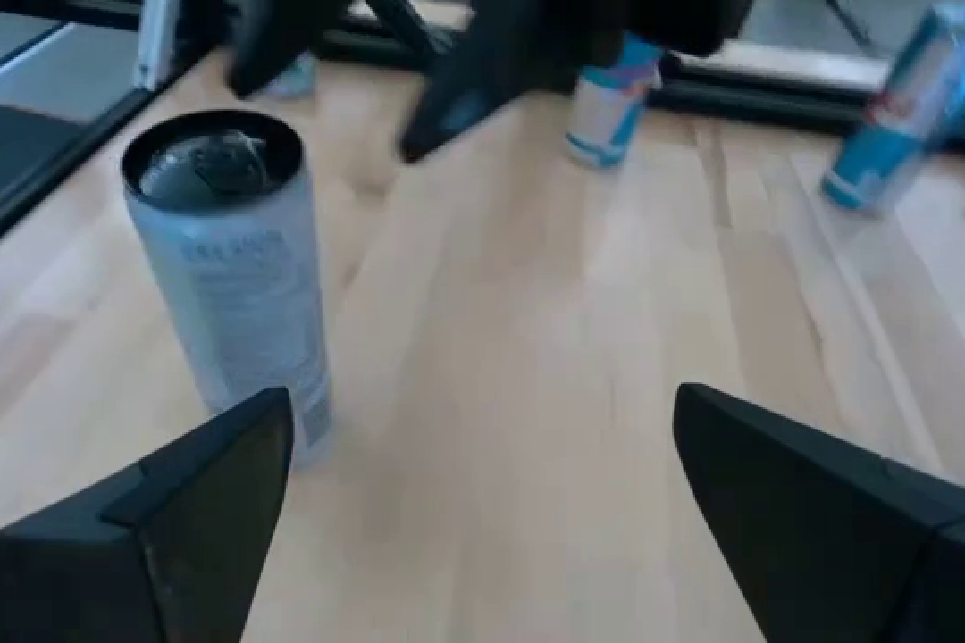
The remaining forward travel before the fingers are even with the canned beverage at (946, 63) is 300 mm.
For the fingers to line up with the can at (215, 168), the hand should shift 74 mm to the left.
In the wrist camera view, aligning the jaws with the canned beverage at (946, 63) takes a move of 317 mm to the right and 79 mm up.
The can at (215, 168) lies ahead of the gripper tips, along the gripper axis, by 88 mm.
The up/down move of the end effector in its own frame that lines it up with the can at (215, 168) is 36 mm up.
